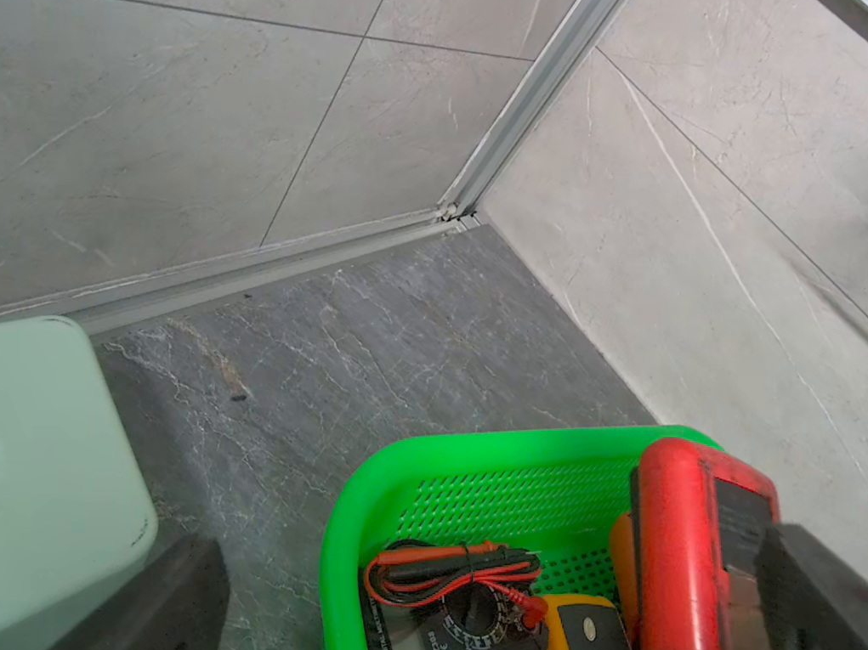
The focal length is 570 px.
Would the gripper still be short of the black multimeter at (435,630) after advancing 20 centimetres in the direction it points? Return a boolean.
=> False
What vertical offset, in the gripper frame, lies between the black multimeter at (435,630) and the gripper's approach axis?
=> Down: 21.7 centimetres
Operator question: is the black multimeter at (435,630) to the gripper's left in this view? Return a boolean.
=> True
